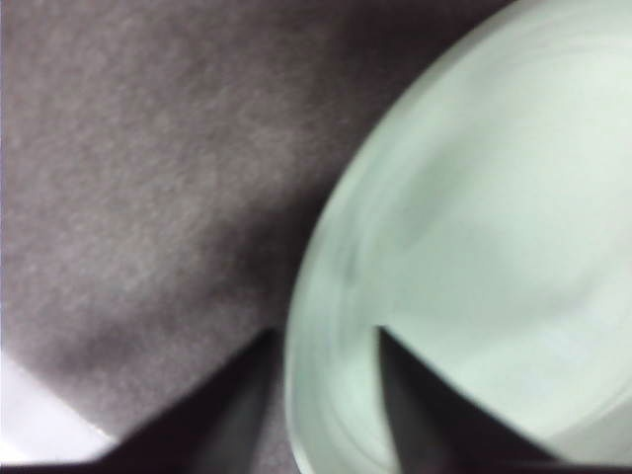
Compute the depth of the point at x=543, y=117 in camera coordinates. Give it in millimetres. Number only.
123
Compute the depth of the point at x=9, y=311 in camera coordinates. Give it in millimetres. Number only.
109
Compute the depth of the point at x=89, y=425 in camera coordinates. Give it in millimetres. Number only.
126
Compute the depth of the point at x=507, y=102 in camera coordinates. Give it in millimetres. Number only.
117
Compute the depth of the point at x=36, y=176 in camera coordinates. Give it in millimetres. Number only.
100
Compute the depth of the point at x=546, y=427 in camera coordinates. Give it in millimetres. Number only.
182
